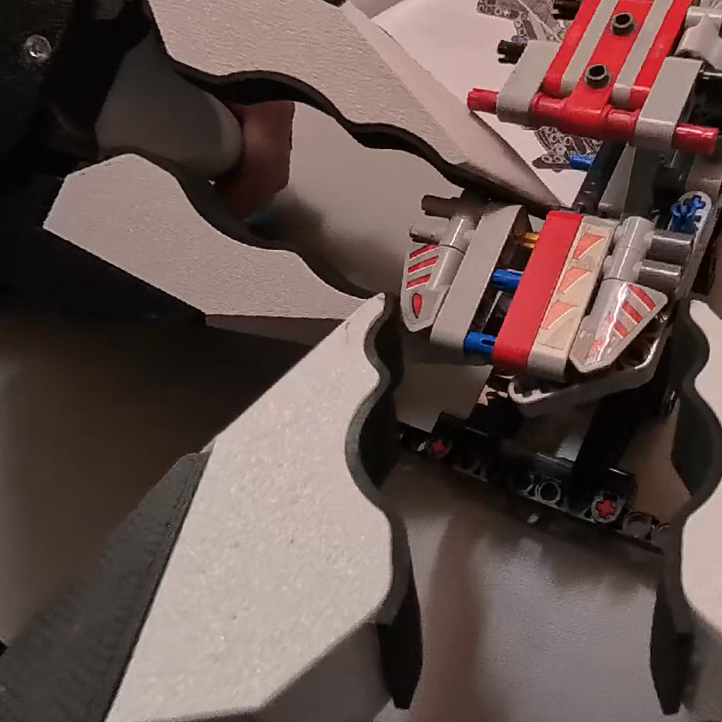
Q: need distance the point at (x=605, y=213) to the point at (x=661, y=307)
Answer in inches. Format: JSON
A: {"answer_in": 1.4}
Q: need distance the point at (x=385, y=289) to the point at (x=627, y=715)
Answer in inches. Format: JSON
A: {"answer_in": 6.0}
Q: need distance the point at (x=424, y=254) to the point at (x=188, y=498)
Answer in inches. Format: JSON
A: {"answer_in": 3.4}
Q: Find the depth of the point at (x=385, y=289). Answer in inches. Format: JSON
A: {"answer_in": 9.7}
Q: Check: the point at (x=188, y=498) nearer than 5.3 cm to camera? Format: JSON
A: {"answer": false}
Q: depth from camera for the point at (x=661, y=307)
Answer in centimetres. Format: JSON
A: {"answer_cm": 13.1}
